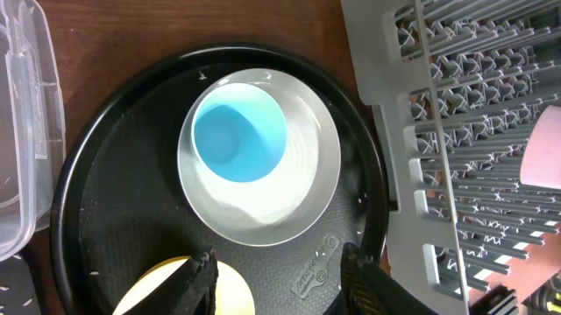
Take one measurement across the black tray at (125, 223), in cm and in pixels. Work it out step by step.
True span ≈ 35.2 cm
Edge pixels: (59, 178), (386, 178)
Span in the image = 386 - 59 = 327 px
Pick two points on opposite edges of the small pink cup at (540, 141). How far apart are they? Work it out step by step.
True span ≈ 6.9 cm
Edge pixels: (540, 116), (540, 185)
Span in the image = 185 - 116 = 69 px
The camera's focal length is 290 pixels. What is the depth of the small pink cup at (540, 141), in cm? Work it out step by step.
Depth = focal length × true span / span in the image = 290 × 6.9 / 69 = 29.0 cm
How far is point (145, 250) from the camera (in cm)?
26.6
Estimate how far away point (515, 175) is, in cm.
44.6
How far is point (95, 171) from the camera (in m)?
0.249
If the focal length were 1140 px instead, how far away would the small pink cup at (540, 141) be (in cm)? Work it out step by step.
Depth = focal length × true span / span in the image = 1140 × 6.9 / 69 = 114.0 cm
